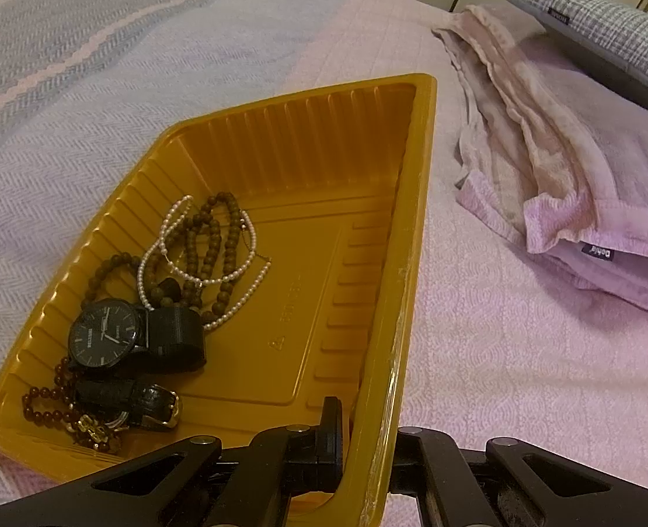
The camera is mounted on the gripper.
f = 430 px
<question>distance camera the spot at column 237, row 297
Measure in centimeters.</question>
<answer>~25.2cm</answer>
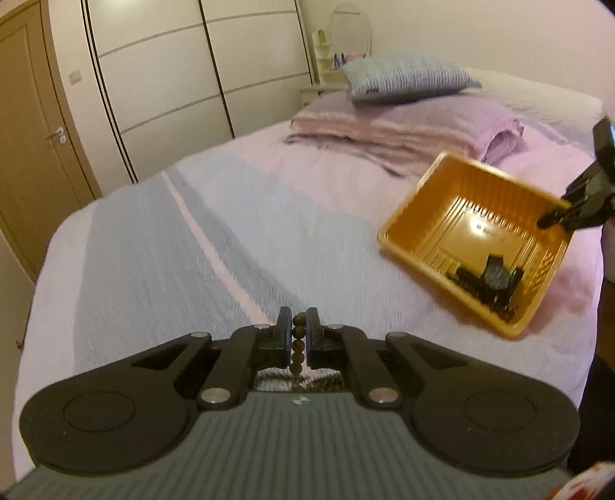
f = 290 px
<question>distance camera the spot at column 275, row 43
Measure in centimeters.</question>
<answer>~200.7cm</answer>
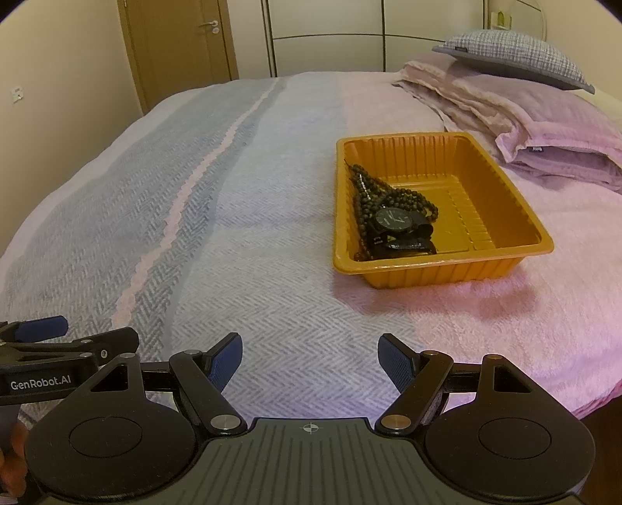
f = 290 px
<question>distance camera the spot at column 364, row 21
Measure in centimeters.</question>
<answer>~155.1cm</answer>
